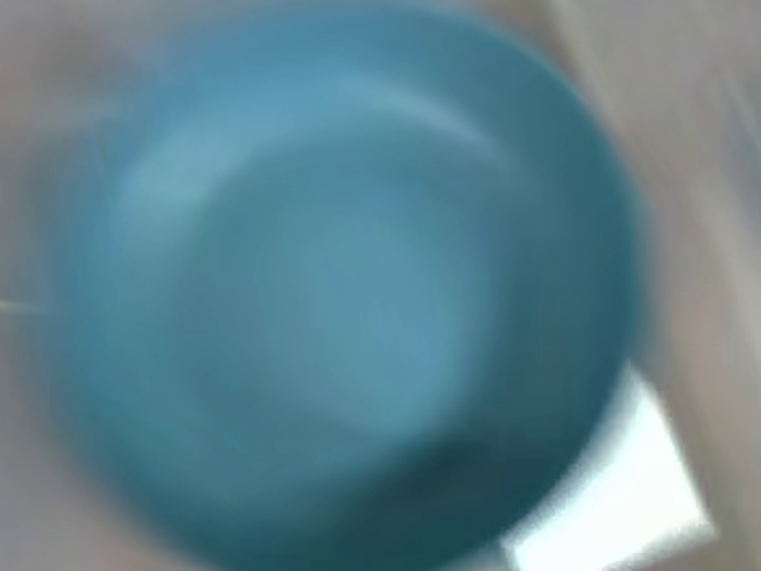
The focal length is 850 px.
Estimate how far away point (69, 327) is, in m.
0.28
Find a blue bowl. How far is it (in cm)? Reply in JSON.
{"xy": [345, 272], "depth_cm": 32.9}
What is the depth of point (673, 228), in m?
0.35
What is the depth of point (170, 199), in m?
0.31
